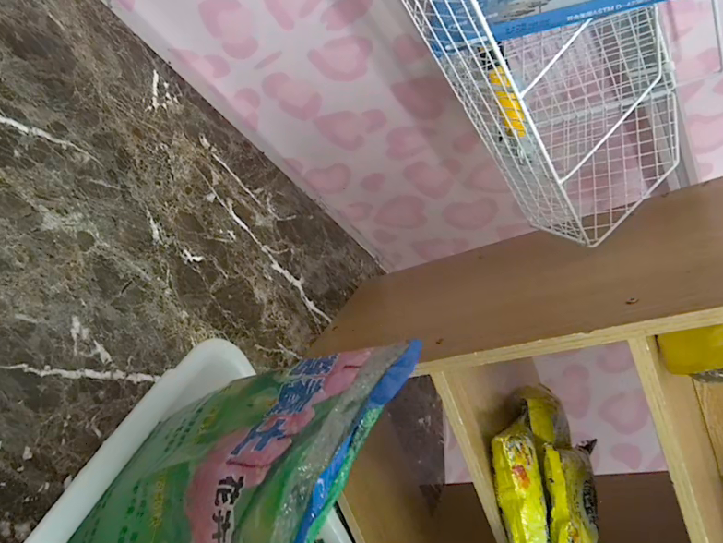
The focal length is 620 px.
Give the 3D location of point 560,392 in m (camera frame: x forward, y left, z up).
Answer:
(1.014, -0.290, -0.176)

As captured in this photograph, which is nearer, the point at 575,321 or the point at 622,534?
the point at 575,321

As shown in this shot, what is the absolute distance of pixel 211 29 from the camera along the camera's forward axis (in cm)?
60.2

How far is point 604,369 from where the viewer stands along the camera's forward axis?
39.20 inches

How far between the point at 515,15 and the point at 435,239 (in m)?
0.49

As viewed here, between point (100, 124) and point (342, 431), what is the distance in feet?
1.27

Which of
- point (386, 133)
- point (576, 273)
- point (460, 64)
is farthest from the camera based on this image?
point (386, 133)

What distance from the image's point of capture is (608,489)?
82.8 cm

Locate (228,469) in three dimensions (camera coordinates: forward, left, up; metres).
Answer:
(0.246, 0.056, -0.076)

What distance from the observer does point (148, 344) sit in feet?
1.59

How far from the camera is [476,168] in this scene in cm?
81.2

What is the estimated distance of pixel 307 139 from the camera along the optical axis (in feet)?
2.42

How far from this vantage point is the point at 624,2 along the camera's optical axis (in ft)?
1.42

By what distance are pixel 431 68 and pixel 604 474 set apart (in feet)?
1.74

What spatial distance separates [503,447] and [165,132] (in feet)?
1.36

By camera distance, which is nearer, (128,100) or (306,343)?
(128,100)

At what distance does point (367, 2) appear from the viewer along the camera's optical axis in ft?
1.98

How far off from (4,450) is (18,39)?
292 mm

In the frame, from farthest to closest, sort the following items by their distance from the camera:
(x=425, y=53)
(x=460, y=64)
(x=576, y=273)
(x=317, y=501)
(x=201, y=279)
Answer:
(x=425, y=53) → (x=576, y=273) → (x=201, y=279) → (x=460, y=64) → (x=317, y=501)

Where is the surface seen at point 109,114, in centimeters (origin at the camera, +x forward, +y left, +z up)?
(51.0, 22.0, 12.8)

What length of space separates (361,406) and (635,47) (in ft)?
1.66

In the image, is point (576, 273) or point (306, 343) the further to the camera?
point (306, 343)

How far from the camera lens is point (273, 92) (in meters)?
0.68
